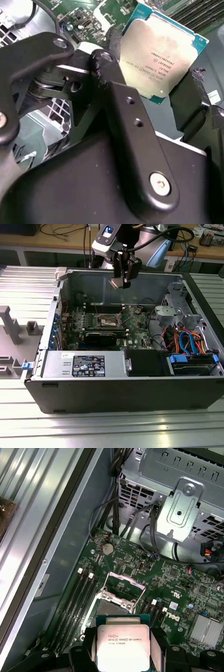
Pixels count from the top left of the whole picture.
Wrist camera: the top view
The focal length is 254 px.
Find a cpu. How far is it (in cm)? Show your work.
Pixel: (162, 58)
Opposite edges: (121, 36), (185, 73)
Span in the image = sqrt((185 - 121)^2 + (73 - 36)^2) = 74 px
True span ≈ 4.2 cm
Distance = focal length * true span / span in the image = 254 * 4.2 / 74 = 14.4 cm
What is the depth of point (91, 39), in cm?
33.6
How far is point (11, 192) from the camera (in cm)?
5.5
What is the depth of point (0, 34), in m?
0.318
